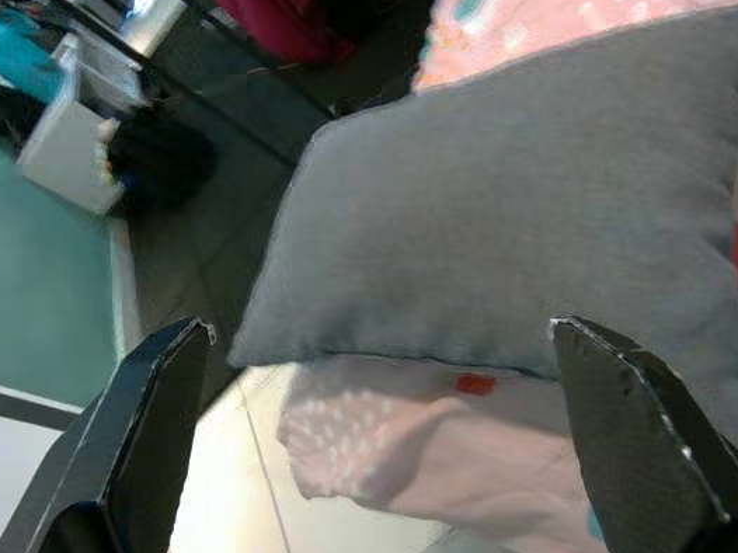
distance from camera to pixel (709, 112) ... 0.332 m
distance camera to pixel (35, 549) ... 0.061 m
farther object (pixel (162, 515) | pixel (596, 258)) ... pixel (596, 258)
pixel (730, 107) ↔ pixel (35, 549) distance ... 0.388 m
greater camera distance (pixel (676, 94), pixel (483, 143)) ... pixel (483, 143)
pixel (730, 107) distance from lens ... 0.334 m
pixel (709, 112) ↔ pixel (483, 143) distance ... 0.133 m
